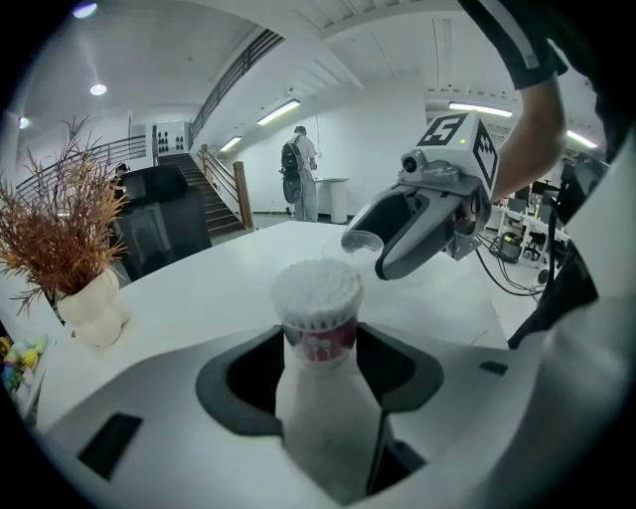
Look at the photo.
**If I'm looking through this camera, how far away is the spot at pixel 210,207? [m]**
About 2.562 m.

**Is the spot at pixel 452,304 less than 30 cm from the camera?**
Yes

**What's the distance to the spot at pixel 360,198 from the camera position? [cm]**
Close to 259.4 cm.

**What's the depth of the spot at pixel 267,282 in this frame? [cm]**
The camera is 23.0 cm from the spot at pixel 267,282.

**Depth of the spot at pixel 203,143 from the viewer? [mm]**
It's about 3025 mm away.

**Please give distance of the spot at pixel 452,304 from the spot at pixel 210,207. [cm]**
Approximately 352.9 cm.

